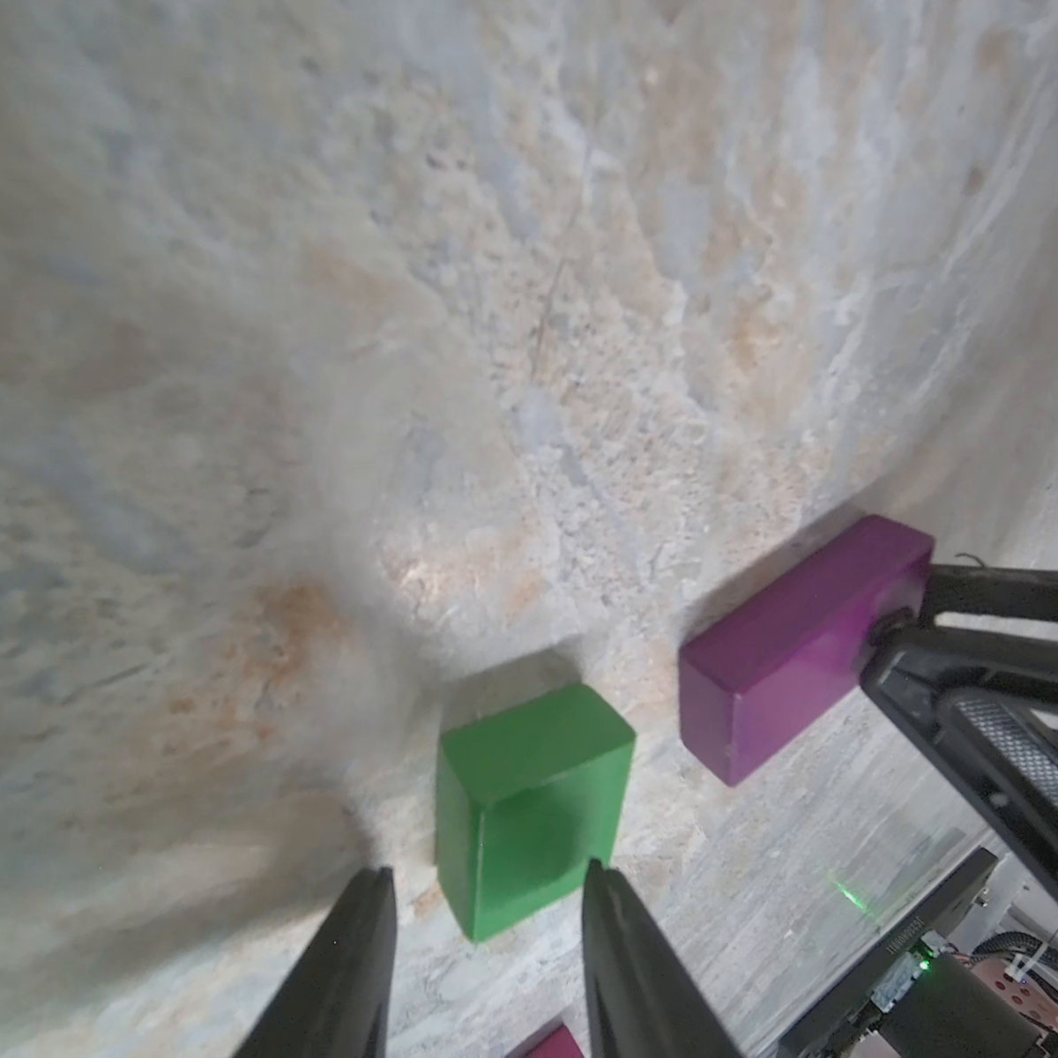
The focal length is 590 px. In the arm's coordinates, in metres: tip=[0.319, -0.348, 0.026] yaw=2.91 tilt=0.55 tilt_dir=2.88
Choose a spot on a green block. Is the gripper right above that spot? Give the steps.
Green block: at (532, 759)
Where the gripper would land: (493, 889)
Error right in the picture ≈ 0.006 m
Error up in the picture ≈ 0.024 m
Picture right, in the arm's axes = (cos(yaw), sin(yaw)) = (cos(2.91), sin(2.91)) = (-0.973, 0.230)
Picture up, in the arm's axes = (-sin(yaw), cos(yaw)) = (-0.230, -0.973)
Move = error right * picture right + error up * picture up = 0.006 * (-0.973, 0.230) + 0.024 * (-0.230, -0.973) = (-0.011, -0.022) m
Goal = tip + move = (0.319, -0.348) + (-0.011, -0.022) = (0.308, -0.370) m
Distance to move = sqrt((-0.011)^2 + (-0.022)^2) = 0.025 m
Lined up (within 0.02 m)? 0.025 >= 0.02, so no
